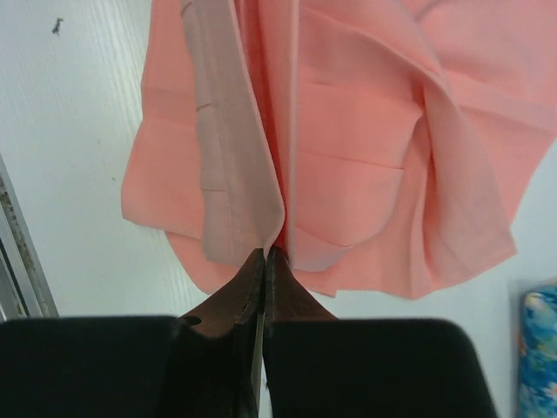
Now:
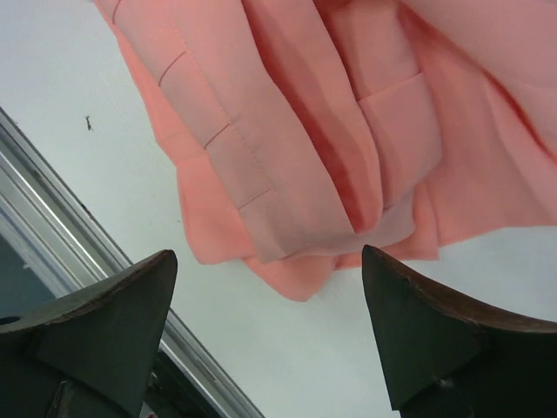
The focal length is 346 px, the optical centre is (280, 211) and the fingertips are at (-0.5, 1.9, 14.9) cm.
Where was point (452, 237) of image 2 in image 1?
[349, 285]
